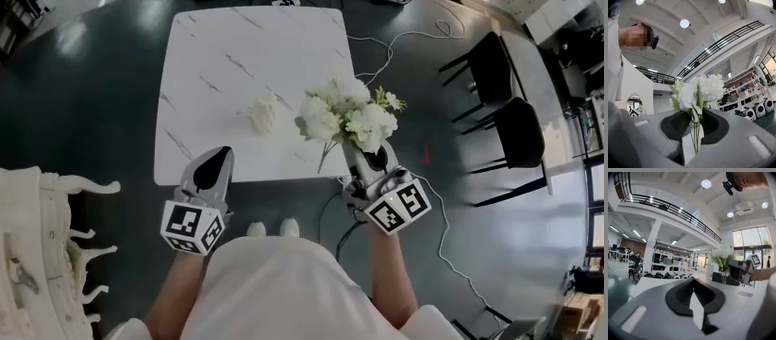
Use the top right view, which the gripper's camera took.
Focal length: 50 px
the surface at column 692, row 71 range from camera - 2.65 meters
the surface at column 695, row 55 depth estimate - 5.26 meters
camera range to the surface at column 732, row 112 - 1.38 meters
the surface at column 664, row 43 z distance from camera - 3.49 meters
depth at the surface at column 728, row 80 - 1.70 meters
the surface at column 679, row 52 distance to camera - 4.57 meters
